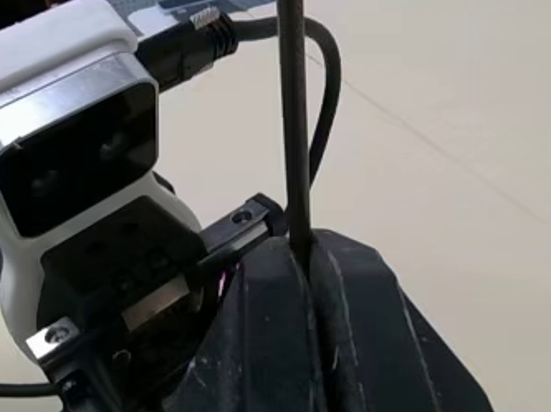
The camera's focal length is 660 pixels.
### Can you see a thin rod?
Yes.

### Say the depth of the point at (x=349, y=255). Round it.
8 cm.

### If I'm looking through this camera, how far away is the point at (x=52, y=88)? Round it.
14 cm.

